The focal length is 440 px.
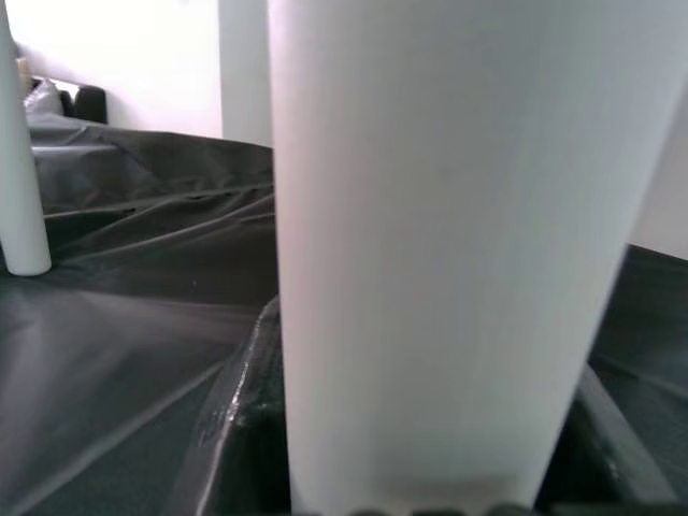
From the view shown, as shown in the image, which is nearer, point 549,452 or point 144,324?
point 549,452

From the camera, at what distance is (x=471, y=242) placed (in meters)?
0.05

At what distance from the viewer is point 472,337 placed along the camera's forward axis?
5.7 cm

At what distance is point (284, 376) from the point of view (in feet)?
0.20

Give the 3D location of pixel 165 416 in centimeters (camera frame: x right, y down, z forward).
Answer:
(-10.8, 10.2, 26.4)

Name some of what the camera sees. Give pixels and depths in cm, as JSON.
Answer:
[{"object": "leg", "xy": [430, 246], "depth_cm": 5.3}]

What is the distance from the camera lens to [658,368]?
1.136 feet

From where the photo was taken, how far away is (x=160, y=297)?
38.0cm

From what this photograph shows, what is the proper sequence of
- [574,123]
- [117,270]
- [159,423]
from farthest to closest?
[117,270] → [159,423] → [574,123]

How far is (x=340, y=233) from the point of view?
0.179 feet

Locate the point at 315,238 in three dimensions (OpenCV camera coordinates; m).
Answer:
(-0.003, -0.001, 0.057)

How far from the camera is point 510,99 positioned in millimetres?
46

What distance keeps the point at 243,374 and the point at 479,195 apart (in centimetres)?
4.1

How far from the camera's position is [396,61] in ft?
0.15

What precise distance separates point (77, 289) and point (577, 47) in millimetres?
423

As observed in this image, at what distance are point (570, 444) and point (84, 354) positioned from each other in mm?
328

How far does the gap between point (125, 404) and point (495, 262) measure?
0.919 ft

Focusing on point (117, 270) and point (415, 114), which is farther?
point (117, 270)
